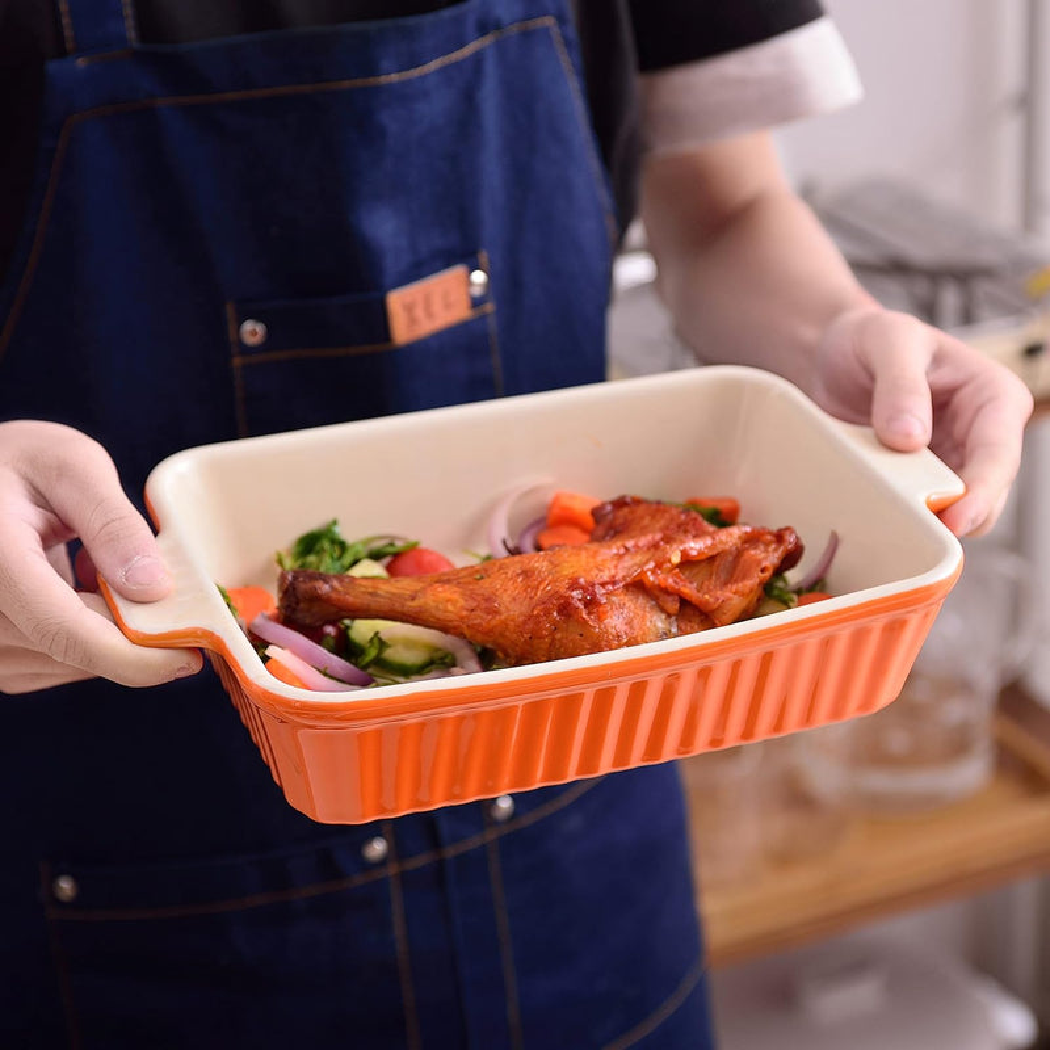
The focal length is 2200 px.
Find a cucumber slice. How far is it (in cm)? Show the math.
Location: (400, 646)
Opposite edges: (347, 630), (454, 662)
Span in pixels = sqrt((454 - 347)^2 + (662 - 630)^2) = 112 px
True span ≈ 3.8 cm
Distance = focal length * true span / span in pixels = 2200 * 3.8 / 112 = 74.6 cm
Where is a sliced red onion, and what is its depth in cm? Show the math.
Location: (307, 650)
Opposite edges: (252, 621), (370, 684)
Span in pixels = sqrt((370 - 252)^2 + (684 - 621)^2) = 134 px
True span ≈ 4.4 cm
Distance = focal length * true span / span in pixels = 2200 * 4.4 / 134 = 72.2 cm
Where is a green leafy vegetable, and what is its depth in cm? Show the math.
Location: (337, 550)
Opposite edges: (276, 555), (418, 544)
Span in pixels = sqrt((418 - 276)^2 + (555 - 544)^2) = 142 px
True span ≈ 5.1 cm
Distance = focal length * true span / span in pixels = 2200 * 5.1 / 142 = 79.0 cm
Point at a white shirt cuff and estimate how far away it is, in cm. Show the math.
Location: (748, 88)
Opposite edges: (643, 120), (851, 57)
Span in pixels = sqrt((851 - 643)^2 + (120 - 57)^2) = 217 px
True span ≈ 9.3 cm
Distance = focal length * true span / span in pixels = 2200 * 9.3 / 217 = 94.3 cm
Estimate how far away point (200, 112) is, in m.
0.816
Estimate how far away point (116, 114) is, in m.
0.806
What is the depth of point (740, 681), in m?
0.694
